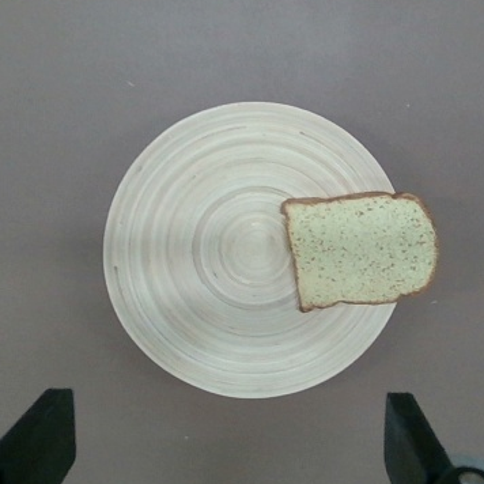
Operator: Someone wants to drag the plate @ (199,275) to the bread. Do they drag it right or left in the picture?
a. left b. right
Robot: b
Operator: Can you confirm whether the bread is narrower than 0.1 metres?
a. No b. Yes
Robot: a
